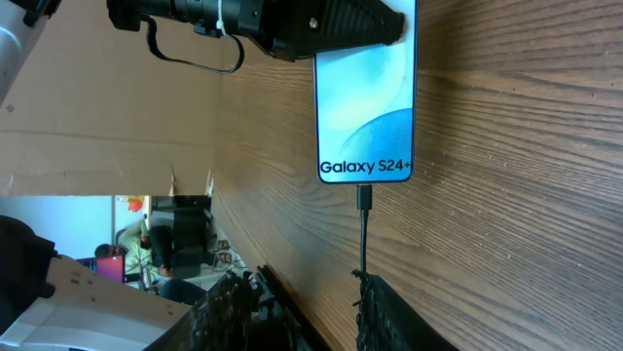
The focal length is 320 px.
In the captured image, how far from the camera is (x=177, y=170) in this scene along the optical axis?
2.787 ft

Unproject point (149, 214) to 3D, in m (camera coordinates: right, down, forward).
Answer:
(-1.371, 0.344, 2.707)

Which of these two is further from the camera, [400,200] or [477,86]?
[400,200]

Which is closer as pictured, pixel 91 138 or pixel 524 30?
pixel 524 30

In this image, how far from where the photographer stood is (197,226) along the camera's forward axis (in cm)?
287.4

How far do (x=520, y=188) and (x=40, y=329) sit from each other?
1.293 ft

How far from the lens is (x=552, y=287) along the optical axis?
213 mm

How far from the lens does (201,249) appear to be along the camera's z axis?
9.173ft

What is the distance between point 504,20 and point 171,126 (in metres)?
0.770

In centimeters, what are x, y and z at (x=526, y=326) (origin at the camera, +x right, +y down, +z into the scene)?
(15.7, 11.0, 22.6)

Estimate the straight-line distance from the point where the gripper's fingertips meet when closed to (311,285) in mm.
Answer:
386

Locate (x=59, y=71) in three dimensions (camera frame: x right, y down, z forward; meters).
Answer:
(-0.530, -0.218, 0.666)

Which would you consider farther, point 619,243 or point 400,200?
point 400,200

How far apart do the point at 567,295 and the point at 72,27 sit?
900 mm

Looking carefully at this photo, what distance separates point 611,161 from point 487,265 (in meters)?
0.109

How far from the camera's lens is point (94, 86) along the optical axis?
0.708m

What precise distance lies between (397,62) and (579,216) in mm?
156

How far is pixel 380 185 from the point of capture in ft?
1.143

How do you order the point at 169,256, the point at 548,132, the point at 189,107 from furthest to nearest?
1. the point at 169,256
2. the point at 189,107
3. the point at 548,132

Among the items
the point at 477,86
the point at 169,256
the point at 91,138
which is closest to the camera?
the point at 477,86

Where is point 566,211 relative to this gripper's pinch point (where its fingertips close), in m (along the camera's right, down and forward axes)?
(0.171, -0.010, 0.112)

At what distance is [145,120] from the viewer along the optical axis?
78.2 centimetres

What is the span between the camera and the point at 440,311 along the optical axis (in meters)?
0.283

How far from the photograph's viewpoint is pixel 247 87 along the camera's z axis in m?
0.686

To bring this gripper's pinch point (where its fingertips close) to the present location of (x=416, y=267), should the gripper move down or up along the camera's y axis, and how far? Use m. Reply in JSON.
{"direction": "down", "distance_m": 0.056}

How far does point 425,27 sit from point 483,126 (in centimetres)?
11.6

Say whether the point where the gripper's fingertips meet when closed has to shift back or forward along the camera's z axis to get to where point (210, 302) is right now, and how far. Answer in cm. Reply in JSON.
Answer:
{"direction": "back", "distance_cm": 2.3}
